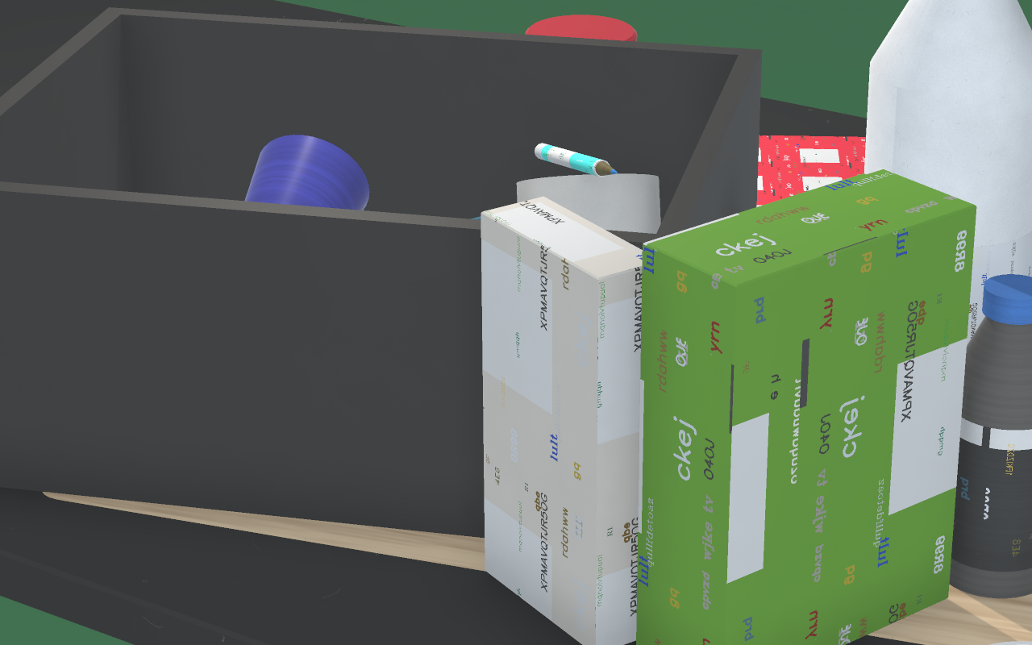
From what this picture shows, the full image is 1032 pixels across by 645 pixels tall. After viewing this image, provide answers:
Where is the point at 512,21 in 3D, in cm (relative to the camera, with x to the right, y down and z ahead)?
(-0.6, -51.2, 443.3)

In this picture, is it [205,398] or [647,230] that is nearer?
[205,398]

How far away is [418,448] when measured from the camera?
1.317 meters

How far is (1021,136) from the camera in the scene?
49.61 inches

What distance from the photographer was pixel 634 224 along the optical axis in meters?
1.457

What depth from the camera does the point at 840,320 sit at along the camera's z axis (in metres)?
1.153

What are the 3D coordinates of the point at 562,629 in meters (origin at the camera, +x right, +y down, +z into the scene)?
(0.022, 0.147, 1.246)

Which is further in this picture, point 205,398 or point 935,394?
point 205,398

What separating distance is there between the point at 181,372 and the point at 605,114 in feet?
1.100

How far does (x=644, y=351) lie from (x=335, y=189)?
14.08 inches

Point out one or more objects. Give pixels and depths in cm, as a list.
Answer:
- box (562,416): 120.0 cm

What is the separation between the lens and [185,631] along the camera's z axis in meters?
1.267

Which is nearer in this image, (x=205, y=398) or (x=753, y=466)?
(x=753, y=466)

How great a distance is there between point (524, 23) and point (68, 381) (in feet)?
10.268

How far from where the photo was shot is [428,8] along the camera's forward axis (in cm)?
450.2

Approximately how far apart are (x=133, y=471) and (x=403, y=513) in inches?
5.74

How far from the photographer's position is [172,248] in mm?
1301

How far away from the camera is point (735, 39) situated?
4.335 m
